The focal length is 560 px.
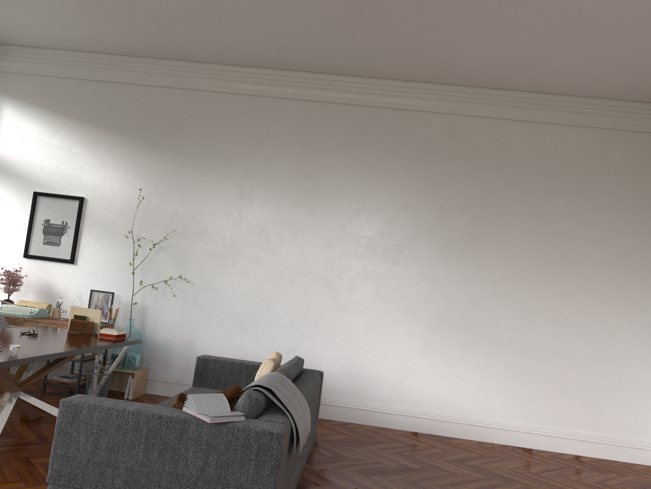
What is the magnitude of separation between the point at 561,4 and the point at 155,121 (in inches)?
181

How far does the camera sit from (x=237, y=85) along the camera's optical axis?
6771 mm

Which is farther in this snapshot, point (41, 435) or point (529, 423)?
point (529, 423)

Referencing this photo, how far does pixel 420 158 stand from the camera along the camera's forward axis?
258 inches

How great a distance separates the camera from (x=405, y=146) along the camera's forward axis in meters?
6.58

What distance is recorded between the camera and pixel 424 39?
557 centimetres

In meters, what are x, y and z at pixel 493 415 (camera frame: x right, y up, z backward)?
(1.86, -1.76, -6.27)

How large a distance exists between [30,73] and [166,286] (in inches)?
126

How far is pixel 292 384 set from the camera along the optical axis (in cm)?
396

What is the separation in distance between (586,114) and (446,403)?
3.63 meters

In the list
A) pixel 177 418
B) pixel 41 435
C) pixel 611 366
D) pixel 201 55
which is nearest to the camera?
pixel 177 418

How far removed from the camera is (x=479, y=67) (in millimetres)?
6039

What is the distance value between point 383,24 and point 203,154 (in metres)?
2.64

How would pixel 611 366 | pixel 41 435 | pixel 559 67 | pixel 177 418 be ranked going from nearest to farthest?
pixel 177 418 → pixel 41 435 → pixel 559 67 → pixel 611 366

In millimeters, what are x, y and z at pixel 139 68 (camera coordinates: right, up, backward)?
(-2271, 2297, -6885)

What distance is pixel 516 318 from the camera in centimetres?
633

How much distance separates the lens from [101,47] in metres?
6.77

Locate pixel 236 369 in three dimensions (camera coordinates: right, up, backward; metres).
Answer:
(-0.86, -1.08, -5.42)

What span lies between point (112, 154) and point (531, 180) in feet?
16.3

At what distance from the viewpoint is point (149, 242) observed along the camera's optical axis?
673 centimetres

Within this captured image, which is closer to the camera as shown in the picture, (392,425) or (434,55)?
(434,55)

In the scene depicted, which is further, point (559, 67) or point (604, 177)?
point (604, 177)

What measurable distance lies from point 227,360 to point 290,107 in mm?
3112
